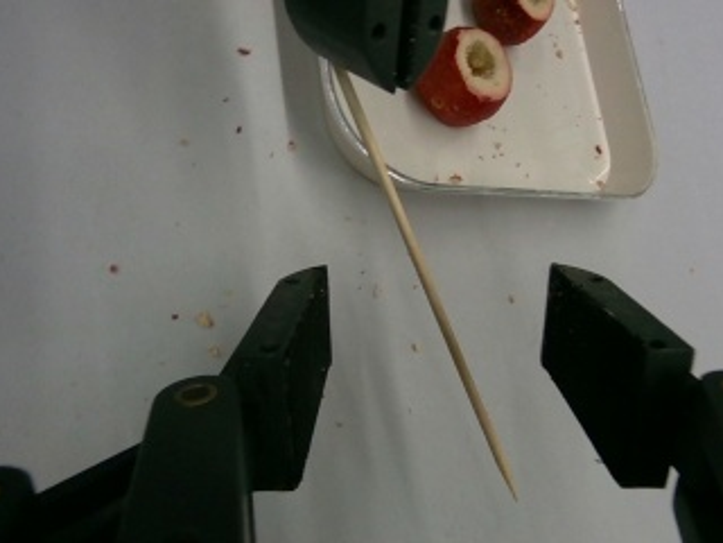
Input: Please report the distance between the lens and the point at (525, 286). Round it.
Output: 17 centimetres.
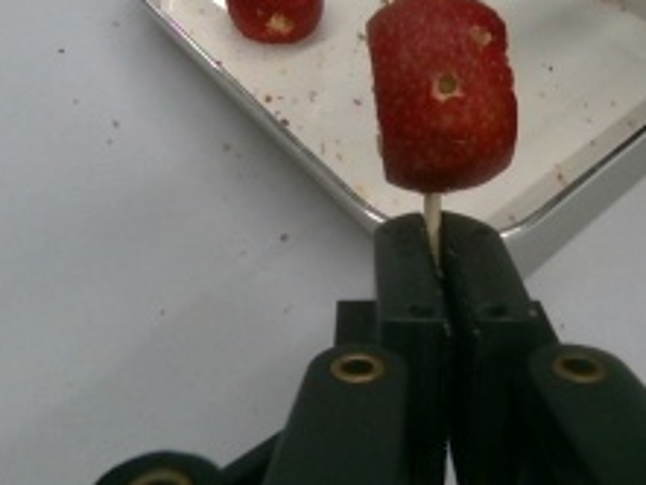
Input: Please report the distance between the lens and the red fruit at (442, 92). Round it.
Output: 8 centimetres.
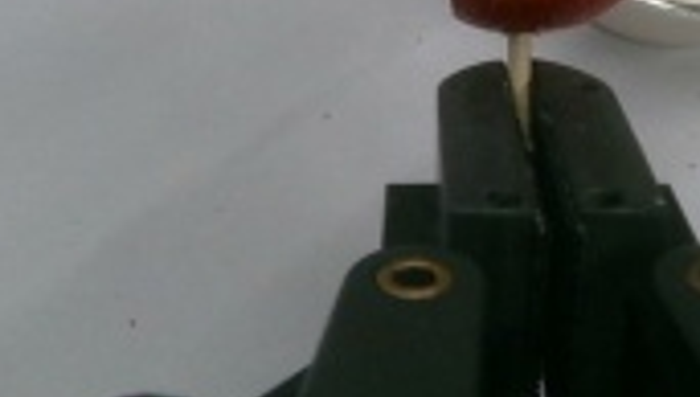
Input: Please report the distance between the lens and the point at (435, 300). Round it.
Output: 7 centimetres.
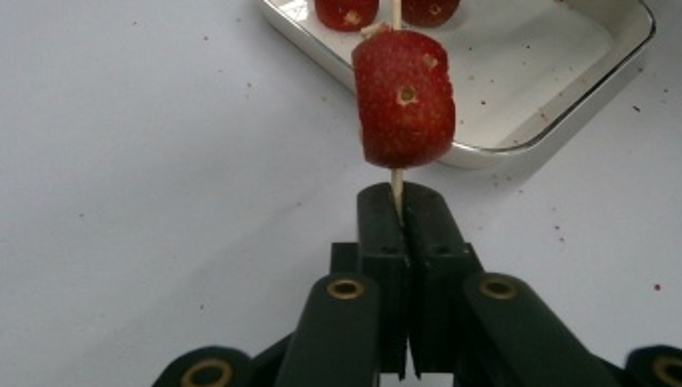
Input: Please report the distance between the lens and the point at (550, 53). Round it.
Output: 20 centimetres.
